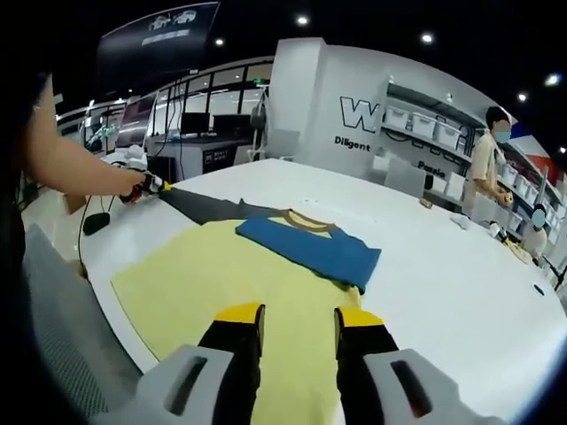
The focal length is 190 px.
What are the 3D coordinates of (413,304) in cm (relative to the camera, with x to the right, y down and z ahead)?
(20.6, 14.3, 25.6)

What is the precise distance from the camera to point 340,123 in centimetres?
235.9

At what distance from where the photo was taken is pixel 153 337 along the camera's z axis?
14.7cm

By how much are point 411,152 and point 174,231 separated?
278.5cm

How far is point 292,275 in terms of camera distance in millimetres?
295

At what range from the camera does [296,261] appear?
323 mm

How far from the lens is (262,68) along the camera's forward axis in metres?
2.728

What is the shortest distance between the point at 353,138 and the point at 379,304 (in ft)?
8.520

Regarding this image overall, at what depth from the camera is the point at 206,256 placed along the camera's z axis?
30.0cm

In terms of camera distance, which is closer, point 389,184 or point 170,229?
point 170,229

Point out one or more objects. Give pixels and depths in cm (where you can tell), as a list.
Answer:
- white table [443, 293]: 27.6 cm
- person [487, 150]
- blue shirt [309, 250]: 35.8 cm
- pale yellow template [204, 283]: 24.7 cm

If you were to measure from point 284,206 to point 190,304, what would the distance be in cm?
38.0

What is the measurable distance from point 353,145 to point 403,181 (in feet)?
3.473

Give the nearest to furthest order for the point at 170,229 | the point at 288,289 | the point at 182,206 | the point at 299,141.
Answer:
1. the point at 288,289
2. the point at 170,229
3. the point at 182,206
4. the point at 299,141

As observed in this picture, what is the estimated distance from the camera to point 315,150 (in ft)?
8.675

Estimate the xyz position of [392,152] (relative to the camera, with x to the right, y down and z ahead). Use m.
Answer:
(1.367, -0.969, 2.228)

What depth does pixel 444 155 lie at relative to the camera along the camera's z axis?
1.917m

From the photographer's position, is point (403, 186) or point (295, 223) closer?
point (295, 223)
